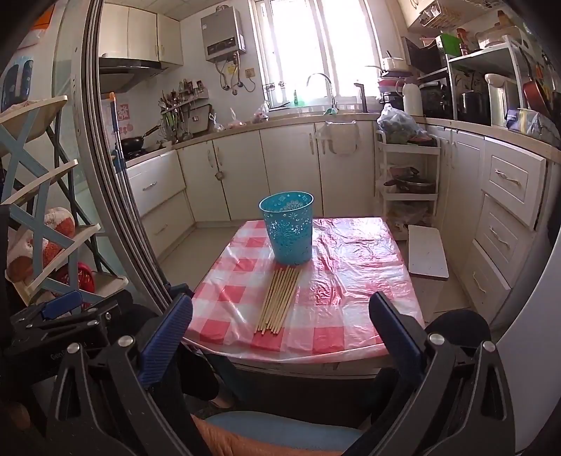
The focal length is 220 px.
I want to know how far the spot at (196, 201) is from the camera. In centimeters, please.
=> 168 centimetres
how far is the spot at (287, 235) from the spot at (229, 73) in real life
In centimeters, please.
=> 186 centimetres
Is the camera more than 62 centimetres away from the spot at (309, 314)? Write 1 for yes and 0 for no.
=> 0
Let me know the depth of the spot at (245, 247). In centimeters, please.
=> 65 centimetres
the depth at the spot at (269, 143)? In centimeters, please.
=> 133 centimetres
what is distance between the spot at (269, 143) and the spot at (245, 247)
In centimeters, please.
=> 94 centimetres
